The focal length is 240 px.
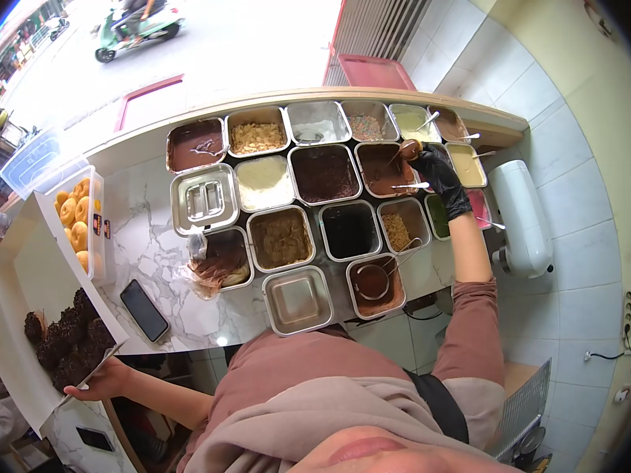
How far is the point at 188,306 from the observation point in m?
0.474

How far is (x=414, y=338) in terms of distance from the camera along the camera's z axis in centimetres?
135.8

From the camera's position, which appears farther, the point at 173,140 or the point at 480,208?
the point at 480,208

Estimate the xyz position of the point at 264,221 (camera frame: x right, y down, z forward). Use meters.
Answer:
(-0.108, -0.031, 0.505)

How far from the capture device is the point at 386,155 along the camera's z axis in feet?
1.757

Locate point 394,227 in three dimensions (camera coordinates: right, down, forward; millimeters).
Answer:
(192, -23, 572)

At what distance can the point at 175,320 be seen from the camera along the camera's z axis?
18.04 inches

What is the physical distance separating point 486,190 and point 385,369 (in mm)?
941

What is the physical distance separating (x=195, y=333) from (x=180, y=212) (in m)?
0.267

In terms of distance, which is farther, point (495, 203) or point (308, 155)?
point (495, 203)

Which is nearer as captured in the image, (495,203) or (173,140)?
(173,140)

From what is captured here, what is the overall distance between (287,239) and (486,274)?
1.310ft

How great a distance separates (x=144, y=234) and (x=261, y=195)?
0.318m

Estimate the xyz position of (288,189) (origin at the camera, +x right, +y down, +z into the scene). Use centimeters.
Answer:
(-5.6, -9.7, 49.6)

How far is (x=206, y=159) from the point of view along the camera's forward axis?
470 mm

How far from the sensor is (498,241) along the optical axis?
2.776 ft

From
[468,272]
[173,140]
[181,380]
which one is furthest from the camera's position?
[181,380]

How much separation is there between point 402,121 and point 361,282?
454mm

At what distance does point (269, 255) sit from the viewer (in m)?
0.498

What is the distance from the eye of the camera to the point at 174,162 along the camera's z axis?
46.1 cm

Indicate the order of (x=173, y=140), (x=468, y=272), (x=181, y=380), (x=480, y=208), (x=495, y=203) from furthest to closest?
(x=181, y=380) > (x=495, y=203) > (x=480, y=208) > (x=173, y=140) > (x=468, y=272)

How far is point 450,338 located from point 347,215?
330 millimetres

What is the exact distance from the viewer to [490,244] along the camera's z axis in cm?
86.8
